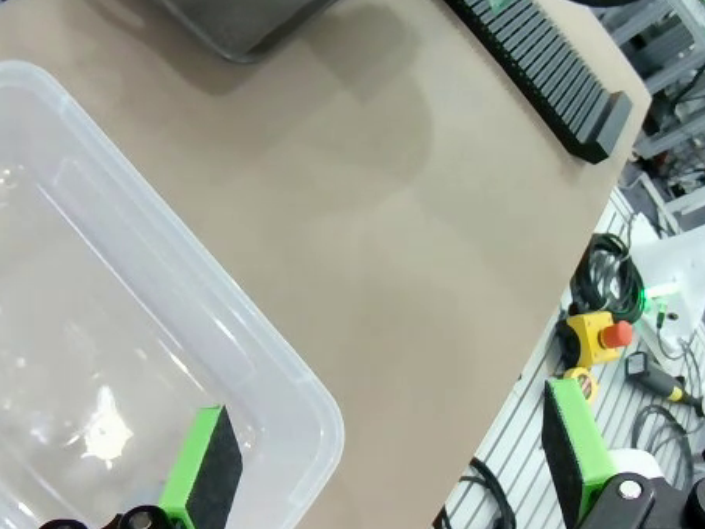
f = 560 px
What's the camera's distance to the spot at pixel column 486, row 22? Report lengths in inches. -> 27.4 in
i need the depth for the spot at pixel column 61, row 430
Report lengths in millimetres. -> 340 mm
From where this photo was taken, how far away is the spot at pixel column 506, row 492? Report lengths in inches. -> 27.3 in
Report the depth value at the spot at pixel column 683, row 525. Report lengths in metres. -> 0.088 m
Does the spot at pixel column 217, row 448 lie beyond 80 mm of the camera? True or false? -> True
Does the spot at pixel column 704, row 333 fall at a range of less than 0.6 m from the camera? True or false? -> False
